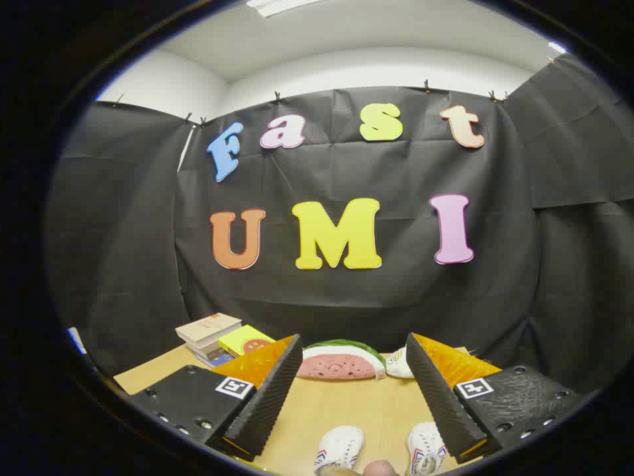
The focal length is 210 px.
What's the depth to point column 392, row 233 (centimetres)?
78.3 centimeters
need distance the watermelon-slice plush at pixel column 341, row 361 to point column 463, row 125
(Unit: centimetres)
121.6 centimeters
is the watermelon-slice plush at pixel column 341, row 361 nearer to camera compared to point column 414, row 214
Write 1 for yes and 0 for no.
1
